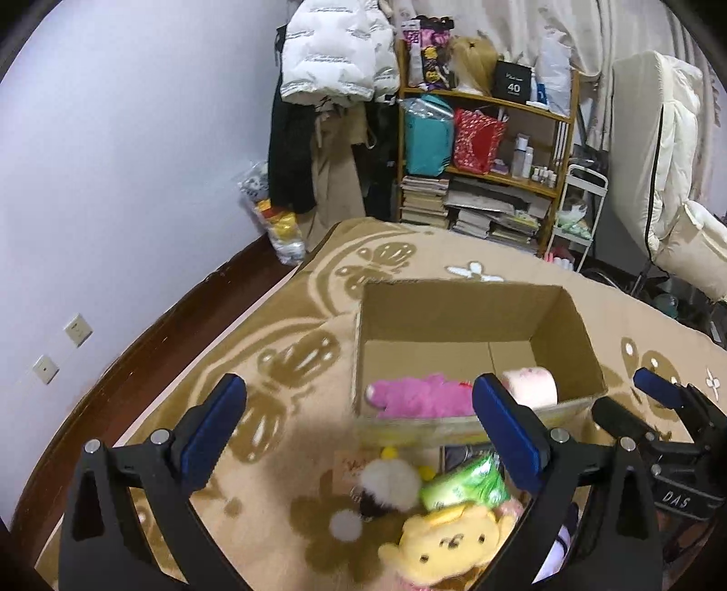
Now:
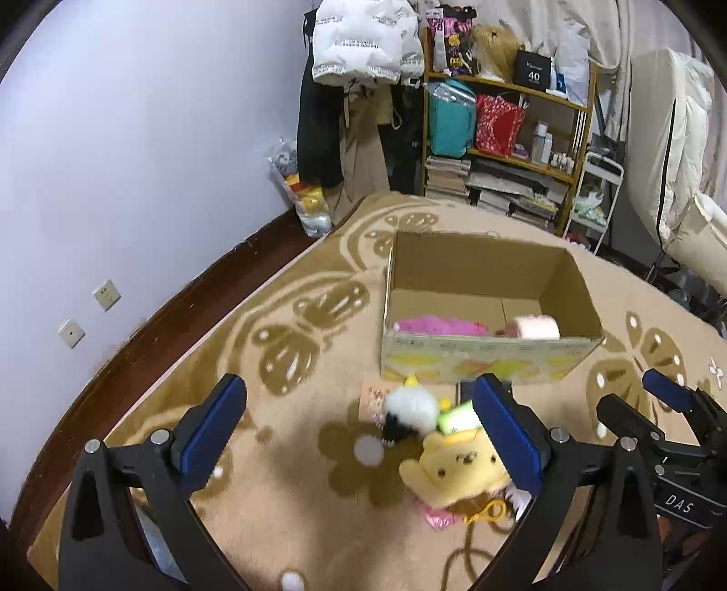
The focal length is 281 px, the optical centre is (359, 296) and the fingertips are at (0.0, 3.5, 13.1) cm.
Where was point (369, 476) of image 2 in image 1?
[348, 553]
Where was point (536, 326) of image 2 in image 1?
[530, 384]
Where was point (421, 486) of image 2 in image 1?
[403, 570]
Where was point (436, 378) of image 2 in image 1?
[417, 444]
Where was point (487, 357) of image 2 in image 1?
[474, 428]
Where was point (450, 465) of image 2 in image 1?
[433, 550]
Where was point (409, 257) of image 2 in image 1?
[381, 309]
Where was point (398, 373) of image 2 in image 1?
[373, 443]
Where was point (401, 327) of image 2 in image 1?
[375, 393]
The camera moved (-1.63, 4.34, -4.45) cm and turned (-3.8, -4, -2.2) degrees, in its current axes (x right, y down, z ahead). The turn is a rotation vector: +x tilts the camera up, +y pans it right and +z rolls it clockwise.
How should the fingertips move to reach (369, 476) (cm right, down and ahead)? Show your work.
Same point in image 1: (348, 553)
Lens distortion: too large to triangulate
Depth by eye: about 23.6 cm
Right of the camera: about 1.0 cm
Down from the camera: about 17.7 cm
From the fingertips = (right, down, depth) - fingertips = (1.0, 17.7, 23.6) - (0.0, 3.5, 13.1) = (1.0, 14.2, 10.5) cm
Between the fingers? no
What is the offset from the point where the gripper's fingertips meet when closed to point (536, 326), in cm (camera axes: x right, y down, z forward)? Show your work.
Same point in image 1: (530, 384)
Lens distortion: too large to triangulate
Depth by eye: about 26.3 cm
Right of the camera: about 19.4 cm
Down from the camera: about 3.3 cm
From the fingertips = (right, down, depth) - fingertips = (19.4, 3.3, 26.3) - (0.0, 3.5, 13.1) = (19.4, -0.2, 13.2) cm
Between the fingers? no
